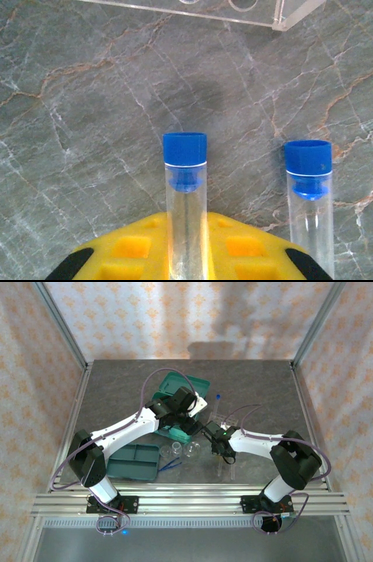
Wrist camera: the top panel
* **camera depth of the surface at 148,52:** 0.085 m.
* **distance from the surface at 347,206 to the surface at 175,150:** 0.077 m.
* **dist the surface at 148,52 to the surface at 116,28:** 0.015 m.
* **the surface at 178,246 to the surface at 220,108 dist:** 0.053 m.
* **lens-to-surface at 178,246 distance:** 0.083 m.
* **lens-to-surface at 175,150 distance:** 0.079 m.
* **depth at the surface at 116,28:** 0.083 m.
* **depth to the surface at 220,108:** 0.088 m.
